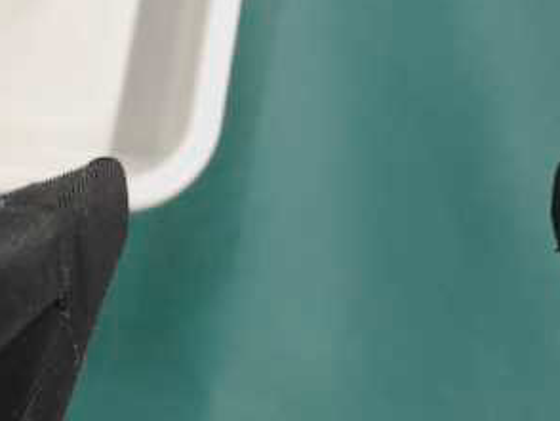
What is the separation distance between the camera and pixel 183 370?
41.3 cm

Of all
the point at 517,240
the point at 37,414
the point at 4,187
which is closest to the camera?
the point at 37,414

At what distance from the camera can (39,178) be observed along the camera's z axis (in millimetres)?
391

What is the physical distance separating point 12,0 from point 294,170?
12.3 centimetres

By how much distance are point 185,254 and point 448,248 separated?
0.09 metres

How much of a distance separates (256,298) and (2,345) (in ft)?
0.95

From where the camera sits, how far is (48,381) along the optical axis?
14.1 cm

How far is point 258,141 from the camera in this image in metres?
0.43

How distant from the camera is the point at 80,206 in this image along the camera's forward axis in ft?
0.48

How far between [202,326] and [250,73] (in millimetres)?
93

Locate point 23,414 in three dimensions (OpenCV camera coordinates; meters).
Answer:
(-0.028, 0.023, 0.136)

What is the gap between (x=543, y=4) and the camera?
44.2 cm

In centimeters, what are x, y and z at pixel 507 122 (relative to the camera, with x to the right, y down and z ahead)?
(8.2, -3.1, 43.2)

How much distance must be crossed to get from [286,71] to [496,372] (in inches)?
5.11

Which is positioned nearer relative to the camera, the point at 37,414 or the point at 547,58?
the point at 37,414

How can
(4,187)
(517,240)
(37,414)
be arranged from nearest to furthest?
(37,414), (4,187), (517,240)

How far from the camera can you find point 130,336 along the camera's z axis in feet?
1.36

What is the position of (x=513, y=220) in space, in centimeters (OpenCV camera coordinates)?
(8.2, 0.3, 42.3)

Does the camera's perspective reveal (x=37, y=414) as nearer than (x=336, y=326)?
Yes

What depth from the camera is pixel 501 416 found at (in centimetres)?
40.8

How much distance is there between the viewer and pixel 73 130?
43.6cm

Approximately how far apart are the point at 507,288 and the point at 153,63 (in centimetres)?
14.9
